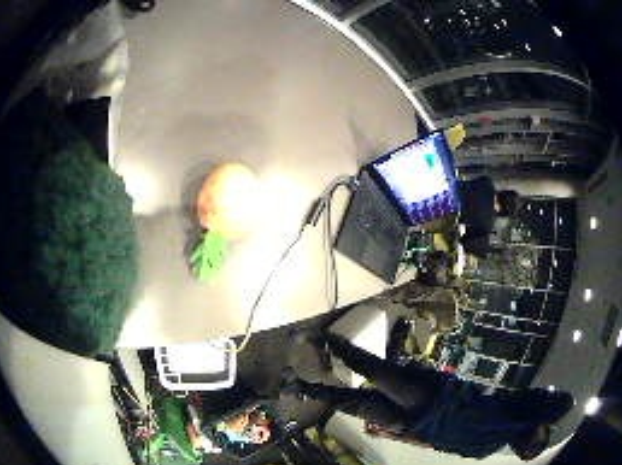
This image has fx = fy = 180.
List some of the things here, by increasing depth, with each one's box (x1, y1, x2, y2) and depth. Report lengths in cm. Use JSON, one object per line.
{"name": "white cable", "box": [234, 176, 352, 354], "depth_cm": 38.5}
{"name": "laptop", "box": [335, 130, 460, 284], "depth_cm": 49.6}
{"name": "white plastic basket", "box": [154, 337, 236, 390], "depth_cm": 78.5}

